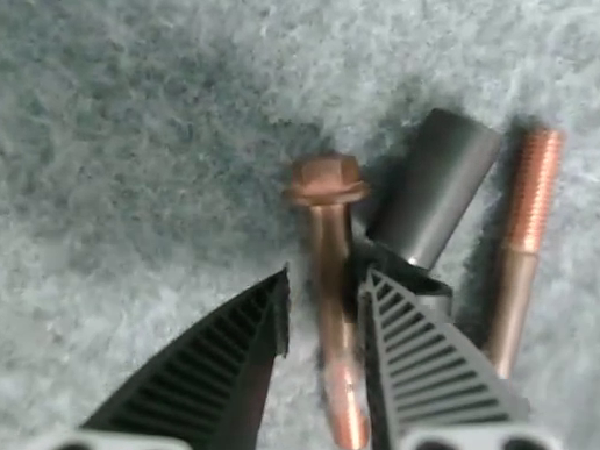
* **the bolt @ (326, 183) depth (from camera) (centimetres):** 11
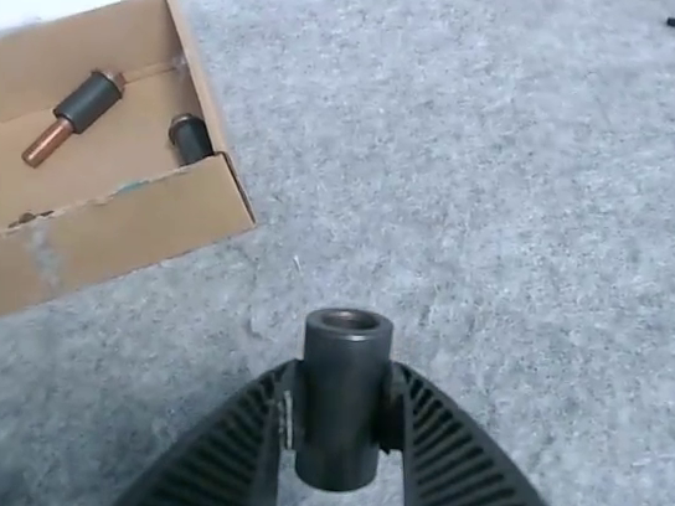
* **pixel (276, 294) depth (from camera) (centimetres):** 25
